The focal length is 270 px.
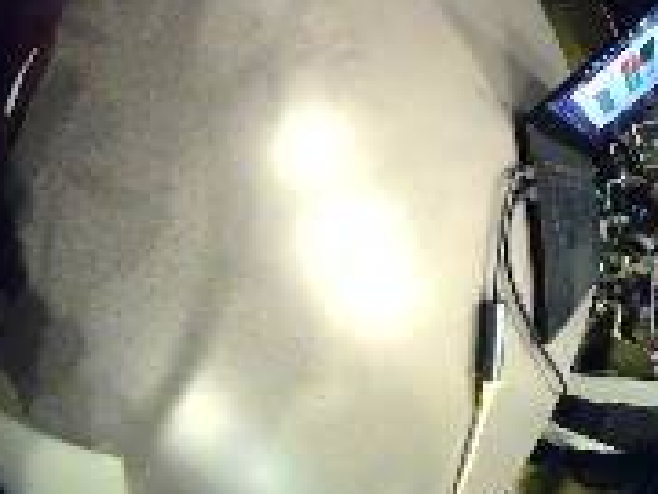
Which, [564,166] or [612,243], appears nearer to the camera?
[564,166]

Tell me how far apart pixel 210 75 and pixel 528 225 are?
29.8 cm

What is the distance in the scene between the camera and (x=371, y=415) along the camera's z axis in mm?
149

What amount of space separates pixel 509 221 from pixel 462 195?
6.0cm

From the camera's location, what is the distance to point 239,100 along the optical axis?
0.113 meters

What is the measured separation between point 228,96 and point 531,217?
0.288 m

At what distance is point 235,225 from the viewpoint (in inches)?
4.61

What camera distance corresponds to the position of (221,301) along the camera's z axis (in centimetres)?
11.6

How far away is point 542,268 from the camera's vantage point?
0.227 m

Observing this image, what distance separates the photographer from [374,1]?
14.3cm

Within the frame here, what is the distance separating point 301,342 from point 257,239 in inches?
2.03

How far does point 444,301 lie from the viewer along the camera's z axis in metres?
0.175

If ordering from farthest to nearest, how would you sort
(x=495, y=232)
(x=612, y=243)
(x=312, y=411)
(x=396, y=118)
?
(x=612, y=243) → (x=495, y=232) → (x=396, y=118) → (x=312, y=411)

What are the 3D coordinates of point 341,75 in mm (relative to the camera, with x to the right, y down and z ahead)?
(4, -96, 136)

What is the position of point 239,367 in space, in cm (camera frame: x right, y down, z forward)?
(-4.0, 5.3, 11.9)

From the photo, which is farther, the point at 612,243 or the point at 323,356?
the point at 612,243

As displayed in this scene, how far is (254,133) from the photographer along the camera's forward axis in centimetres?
11.8

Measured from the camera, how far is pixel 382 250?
0.497ft

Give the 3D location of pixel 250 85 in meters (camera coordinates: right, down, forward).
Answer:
(-0.041, -0.073, 0.115)

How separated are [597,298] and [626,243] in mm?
1283

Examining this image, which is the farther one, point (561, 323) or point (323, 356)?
point (561, 323)

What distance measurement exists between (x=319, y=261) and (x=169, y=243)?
0.217ft

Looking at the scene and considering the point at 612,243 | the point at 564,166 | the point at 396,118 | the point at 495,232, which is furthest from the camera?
the point at 612,243
